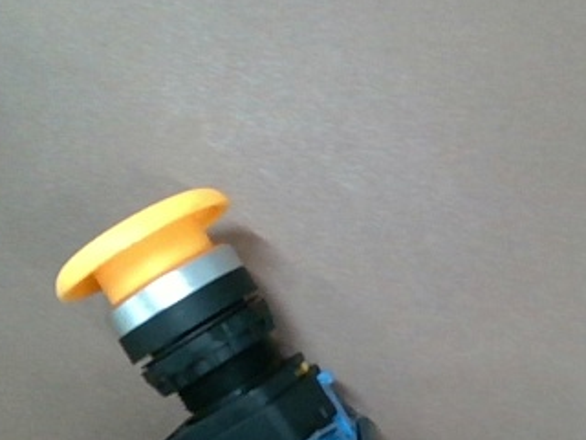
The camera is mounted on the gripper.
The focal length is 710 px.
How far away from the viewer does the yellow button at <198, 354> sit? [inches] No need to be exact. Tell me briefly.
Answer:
Looking through the camera, the yellow button at <198, 354> is about 5 inches away.
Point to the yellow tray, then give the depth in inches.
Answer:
There isn't a yellow tray in this view.
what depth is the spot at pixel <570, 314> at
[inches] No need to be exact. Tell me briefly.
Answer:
The spot at pixel <570, 314> lies at roughly 6 inches from the camera.
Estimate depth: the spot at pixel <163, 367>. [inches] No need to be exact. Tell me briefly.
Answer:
From the viewpoint of this photo, the spot at pixel <163, 367> is 5 inches away.
